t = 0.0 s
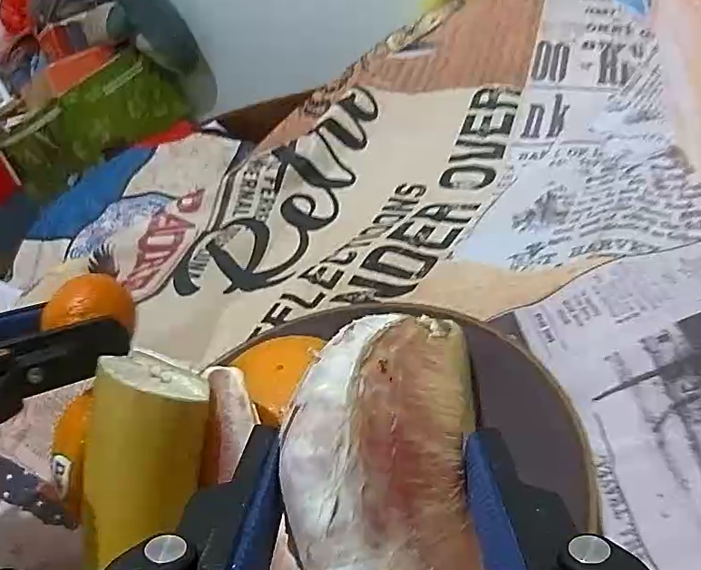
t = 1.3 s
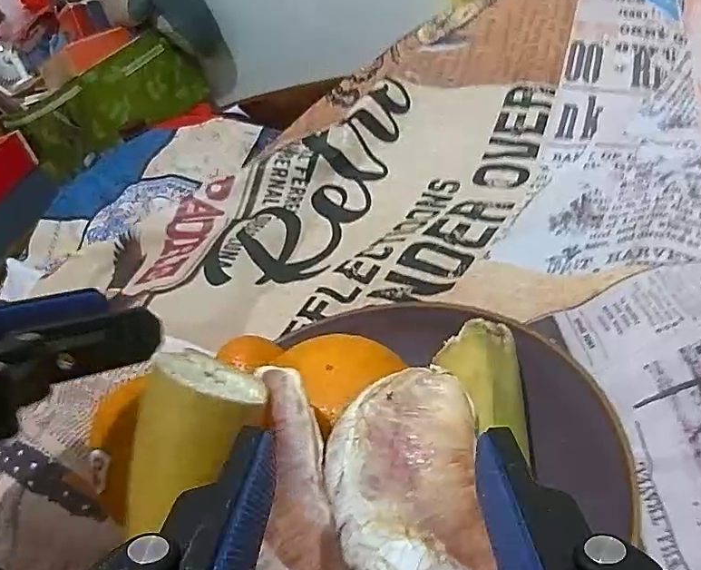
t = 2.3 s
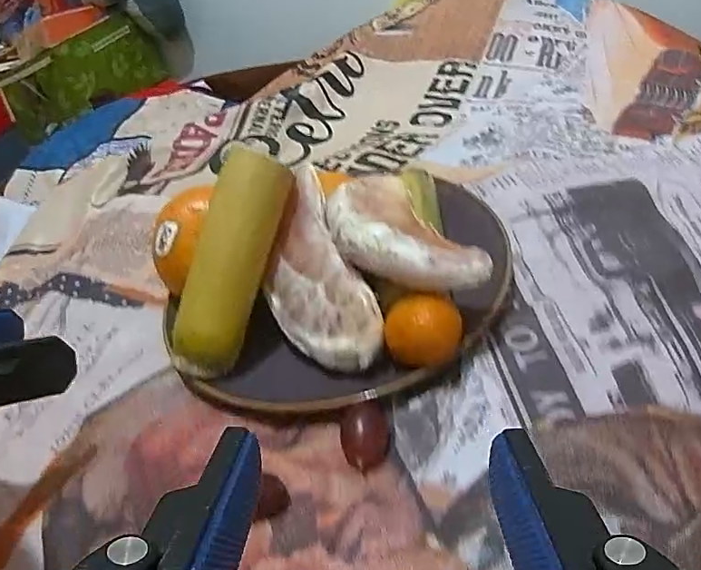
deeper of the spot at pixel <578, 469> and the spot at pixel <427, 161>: spot at pixel <427, 161>
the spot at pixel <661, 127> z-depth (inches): 16
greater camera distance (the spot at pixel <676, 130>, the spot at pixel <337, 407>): spot at pixel <676, 130>
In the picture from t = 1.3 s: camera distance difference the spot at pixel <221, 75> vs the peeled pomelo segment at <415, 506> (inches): 61
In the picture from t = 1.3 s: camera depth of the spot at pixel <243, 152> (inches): 37
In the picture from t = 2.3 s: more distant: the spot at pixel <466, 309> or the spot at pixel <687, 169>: spot at pixel <687, 169>
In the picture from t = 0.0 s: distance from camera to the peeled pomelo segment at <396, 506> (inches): 4
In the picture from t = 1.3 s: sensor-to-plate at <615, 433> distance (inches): 7
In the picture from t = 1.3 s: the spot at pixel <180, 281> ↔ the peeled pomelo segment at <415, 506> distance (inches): 10
